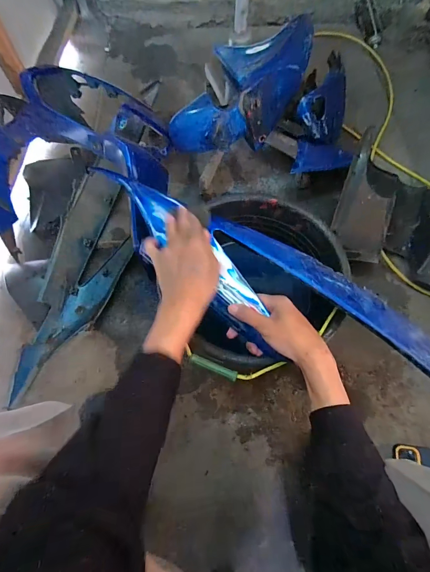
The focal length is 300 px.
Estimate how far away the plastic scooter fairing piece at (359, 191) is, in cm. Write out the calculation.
Endpoints: (373, 128), (341, 245)
Actual span ≈ 29.7 cm
Span in the image = sqrt((373 - 341)^2 + (245 - 128)^2) = 121 px
Depth = focal length * actual span / span in the image = 300 * 29.7 / 121 = 73.6 cm
